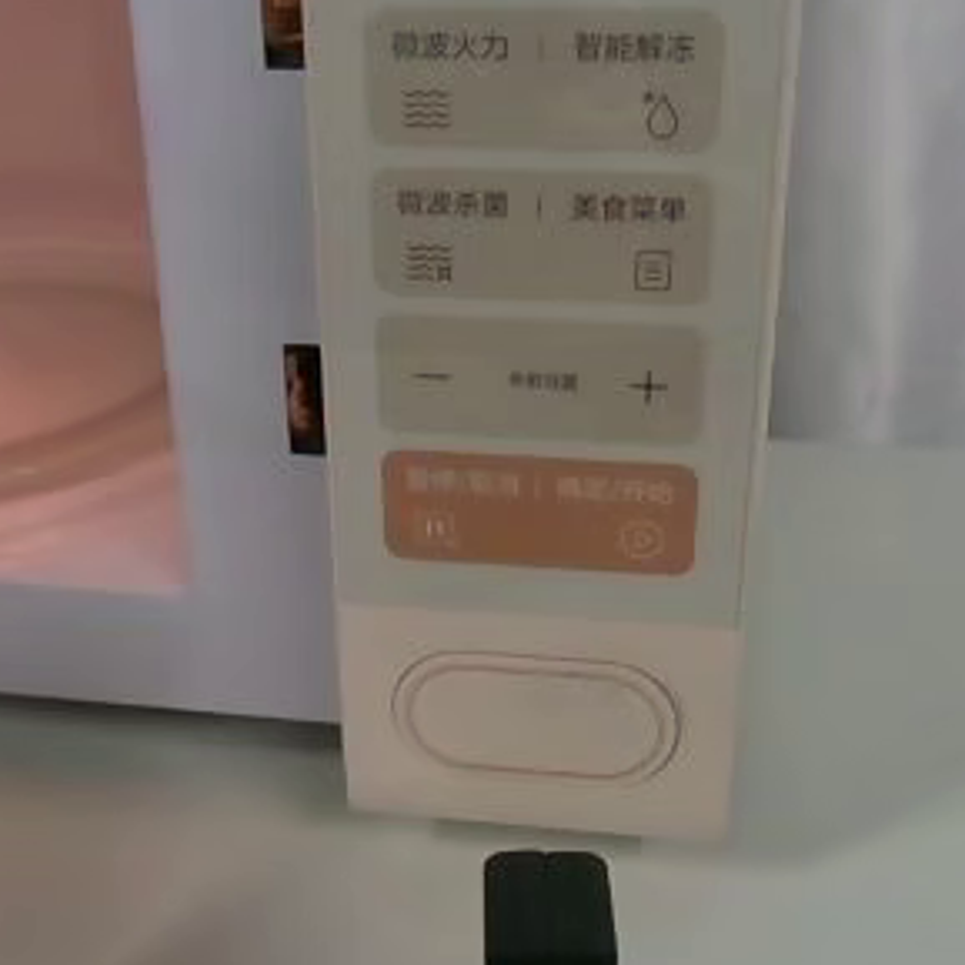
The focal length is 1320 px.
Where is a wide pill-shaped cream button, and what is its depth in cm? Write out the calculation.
Position in the image: (542, 726)
Opposite edges: (394, 706), (680, 728)
Apparent size = √((680 - 394)² + (728 - 706)²) = 287 px
Actual size ≈ 5.8 cm
Depth = focal length × actual size / apparent size = 1320 × 5.8 / 287 = 26.7 cm
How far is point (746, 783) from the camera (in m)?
0.31
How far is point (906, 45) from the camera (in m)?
0.50
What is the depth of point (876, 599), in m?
0.39
